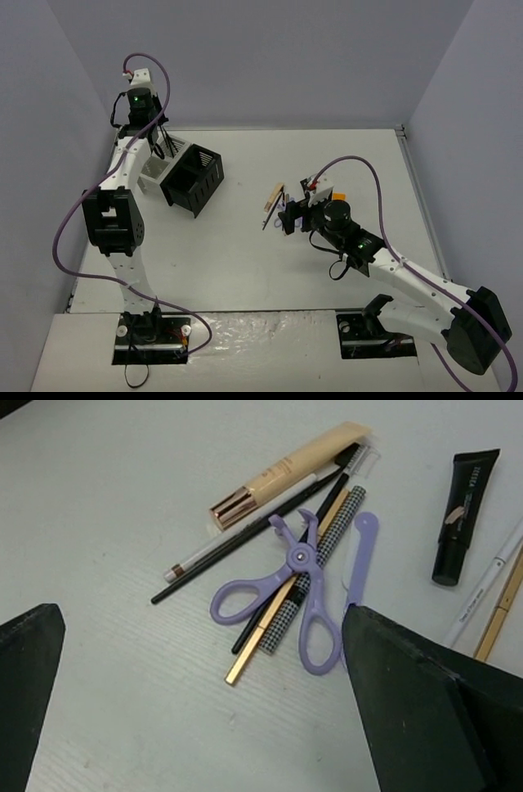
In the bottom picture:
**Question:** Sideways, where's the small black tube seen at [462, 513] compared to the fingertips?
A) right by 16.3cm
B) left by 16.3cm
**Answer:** A) right by 16.3cm

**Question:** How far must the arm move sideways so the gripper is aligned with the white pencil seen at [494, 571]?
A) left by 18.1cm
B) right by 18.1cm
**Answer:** B) right by 18.1cm

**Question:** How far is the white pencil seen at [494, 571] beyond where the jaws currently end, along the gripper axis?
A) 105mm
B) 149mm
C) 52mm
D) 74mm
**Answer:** A) 105mm

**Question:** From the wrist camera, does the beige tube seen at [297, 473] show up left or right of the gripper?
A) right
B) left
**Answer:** A) right

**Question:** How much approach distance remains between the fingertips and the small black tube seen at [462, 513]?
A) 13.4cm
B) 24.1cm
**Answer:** A) 13.4cm

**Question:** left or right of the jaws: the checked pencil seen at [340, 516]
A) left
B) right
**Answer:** B) right

